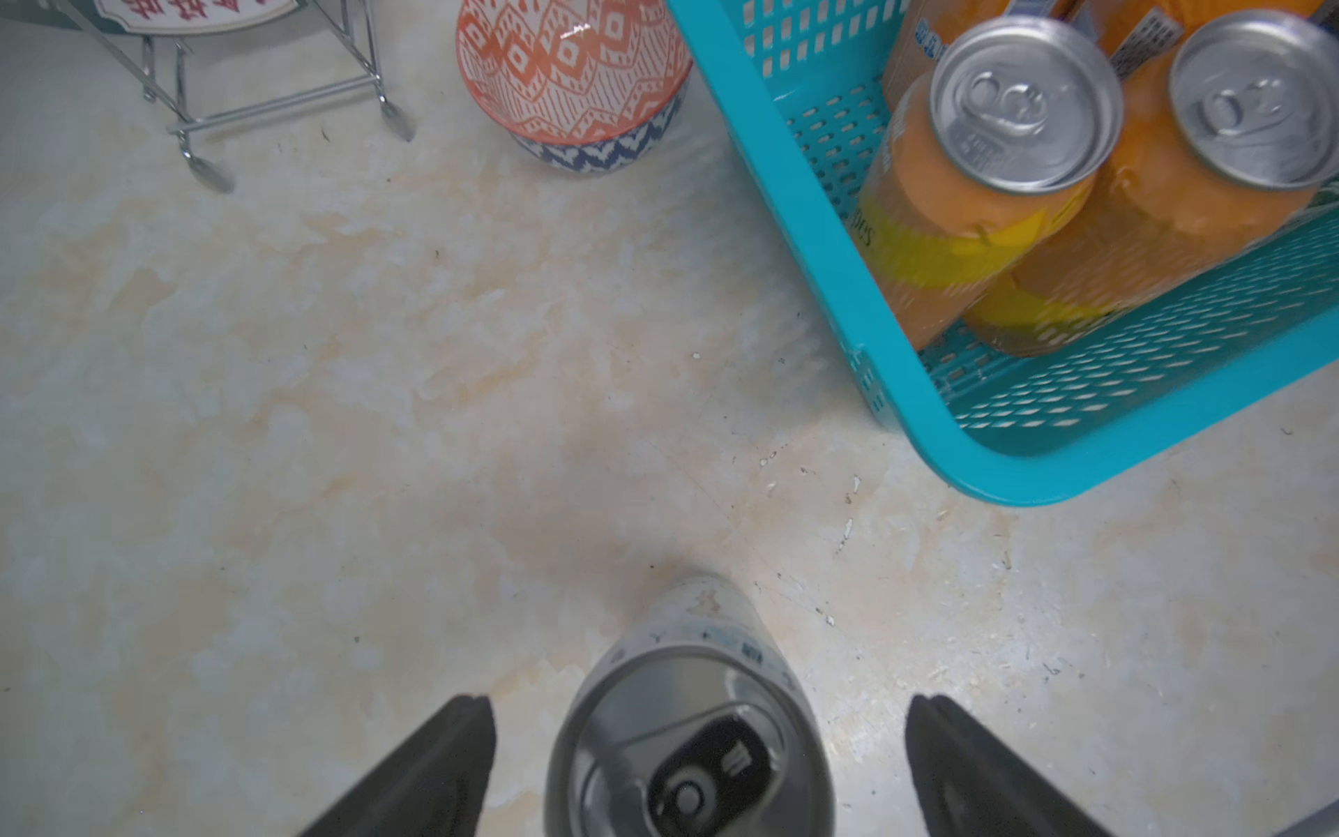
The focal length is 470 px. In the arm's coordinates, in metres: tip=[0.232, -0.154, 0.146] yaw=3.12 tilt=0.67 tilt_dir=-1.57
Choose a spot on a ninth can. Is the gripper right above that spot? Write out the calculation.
Ninth can: at (688, 725)
Where the gripper would land: (684, 705)
Gap right in the picture ≈ 0.000 m
Gap up in the picture ≈ -0.002 m
Picture right, in the arm's axes = (cos(yaw), sin(yaw)) = (cos(3.12), sin(3.12)) = (-1.000, 0.022)
Picture up, in the arm's axes = (-sin(yaw), cos(yaw)) = (-0.022, -1.000)
Move = gap right × picture right + gap up × picture up = 0.000 × (-1.000, 0.022) + (-0.002) × (-0.022, -1.000) = (0.000, 0.002) m
New position = tip + move = (0.232, -0.154) + (0.000, 0.002) = (0.232, -0.152) m
Distance to move = √(0.000² + 0.002²) = 0.002 m
Lined up (within 0.02 m)? 0.002 < 0.02, so yes
